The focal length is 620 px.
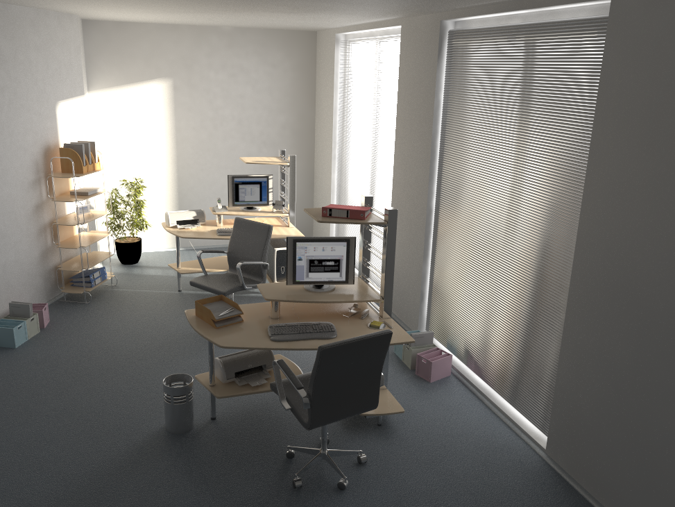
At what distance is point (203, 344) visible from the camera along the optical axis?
5773 millimetres

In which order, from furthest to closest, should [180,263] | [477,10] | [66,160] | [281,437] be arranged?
[180,263] → [66,160] → [477,10] → [281,437]

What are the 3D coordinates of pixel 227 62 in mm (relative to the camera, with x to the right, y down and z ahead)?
(-1460, -2536, 8180)

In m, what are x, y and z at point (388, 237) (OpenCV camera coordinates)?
(0.36, -0.11, 4.42)

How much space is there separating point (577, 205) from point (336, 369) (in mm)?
1827

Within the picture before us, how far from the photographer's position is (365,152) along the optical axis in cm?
754

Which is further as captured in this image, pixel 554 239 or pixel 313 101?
pixel 313 101

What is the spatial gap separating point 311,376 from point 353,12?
3.46 meters

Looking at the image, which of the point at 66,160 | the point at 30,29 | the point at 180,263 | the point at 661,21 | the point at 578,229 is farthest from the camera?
the point at 180,263

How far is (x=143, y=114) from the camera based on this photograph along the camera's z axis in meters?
8.03

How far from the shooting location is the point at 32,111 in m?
6.11

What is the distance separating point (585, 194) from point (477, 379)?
2.06 metres

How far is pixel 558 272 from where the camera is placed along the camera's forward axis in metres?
4.08

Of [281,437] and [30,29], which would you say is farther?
[30,29]

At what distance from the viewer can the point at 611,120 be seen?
11.3ft

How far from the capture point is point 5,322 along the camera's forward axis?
18.6 feet

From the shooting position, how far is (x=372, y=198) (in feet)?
15.8

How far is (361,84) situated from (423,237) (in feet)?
7.74

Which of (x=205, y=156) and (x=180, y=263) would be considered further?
(x=205, y=156)

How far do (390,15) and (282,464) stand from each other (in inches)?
157

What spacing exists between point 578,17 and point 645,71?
0.84 meters

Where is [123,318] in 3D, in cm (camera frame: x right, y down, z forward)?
(-219, 66, 629)

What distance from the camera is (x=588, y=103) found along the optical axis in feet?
12.2
